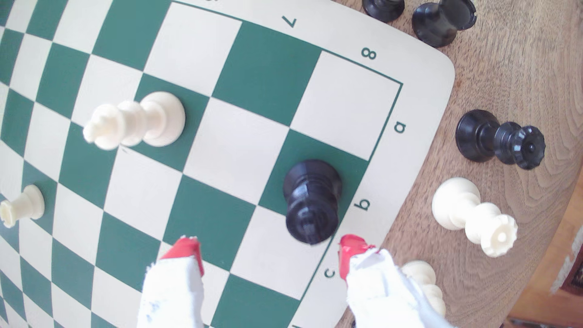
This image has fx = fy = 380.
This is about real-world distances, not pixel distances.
Q: For the log: distance between the point at x=318, y=39 and the point at x=412, y=198? Answer in a sentence.
A: Between the point at x=318, y=39 and the point at x=412, y=198, the distance is 80 mm.
Q: Are the camera and the point at x=412, y=198 separated by more than 200 mm?
A: No.
Q: Say the depth of the point at x=318, y=39. Answer in a sentence.
A: The camera sees the point at x=318, y=39 at a depth of 149 mm.
Q: What's the distance from my viewpoint to the point at x=515, y=277? Answer in a sentence.
A: The range from the camera to the point at x=515, y=277 is 169 mm.
Q: I'd like the distance from the camera to the point at x=503, y=298. Answer in a sentence.
A: Along the camera's viewing axis, the point at x=503, y=298 is 171 mm out.
